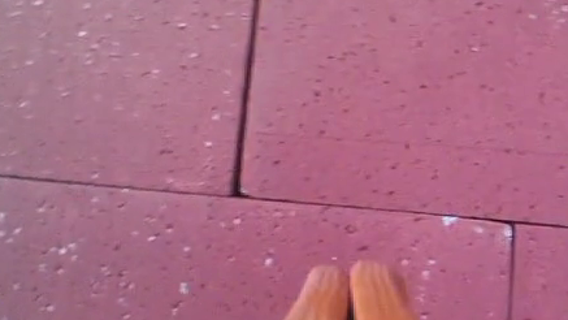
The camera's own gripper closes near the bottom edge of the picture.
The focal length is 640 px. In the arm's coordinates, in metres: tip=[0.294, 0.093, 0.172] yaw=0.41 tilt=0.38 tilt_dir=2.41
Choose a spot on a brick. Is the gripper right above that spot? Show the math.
Brick: at (463, 68)
Where the gripper would land: (403, 219)
Gap right in the picture ≈ 0.022 m
Gap up in the picture ≈ 0.060 m
Picture right, in the arm's axes = (cos(yaw), sin(yaw)) = (cos(0.41), sin(0.41)) = (0.917, 0.399)
Picture up, in the arm's axes = (-sin(yaw), cos(yaw)) = (-0.399, 0.917)
Move = gap right × picture right + gap up × picture up = 0.022 × (0.917, 0.399) + 0.060 × (-0.399, 0.917) = (-0.004, 0.064) m
New position = tip + move = (0.294, 0.093) + (-0.004, 0.064) = (0.290, 0.157) m
Distance to move = √((-0.004)² + 0.064²) = 0.064 m
Lined up (within 0.02 m)? 0.064 ≥ 0.02, so no
